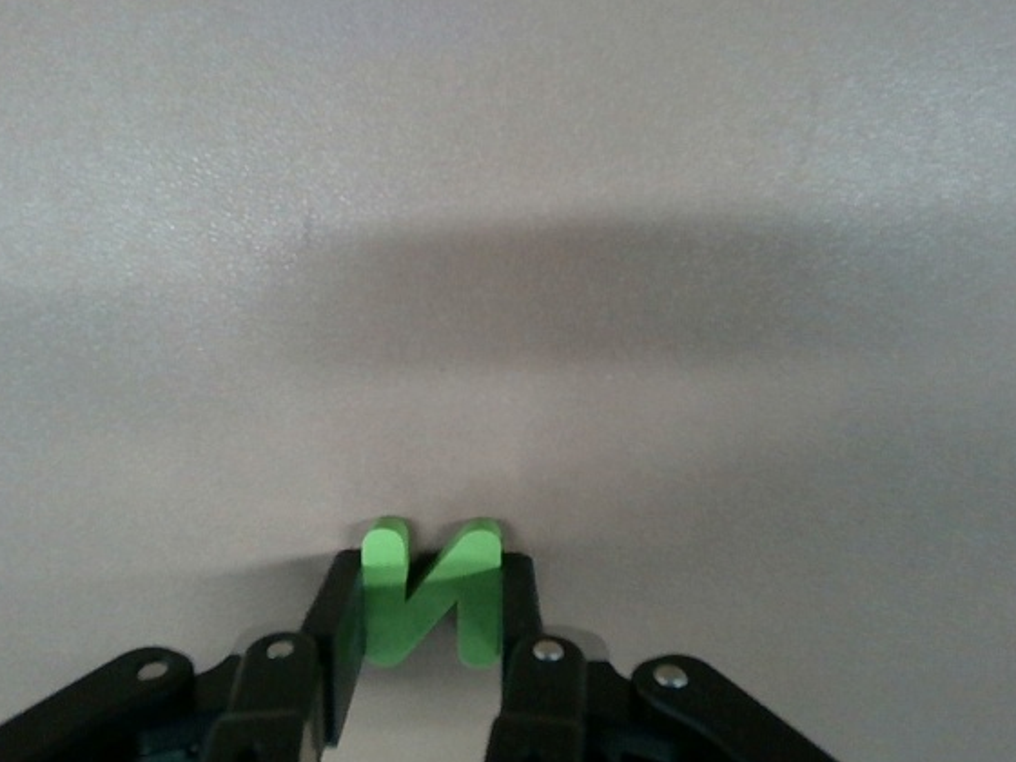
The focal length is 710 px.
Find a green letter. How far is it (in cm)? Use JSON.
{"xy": [463, 579], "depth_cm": 14.7}
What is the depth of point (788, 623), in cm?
15.9
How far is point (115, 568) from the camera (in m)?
0.16
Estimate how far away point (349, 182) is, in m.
0.14
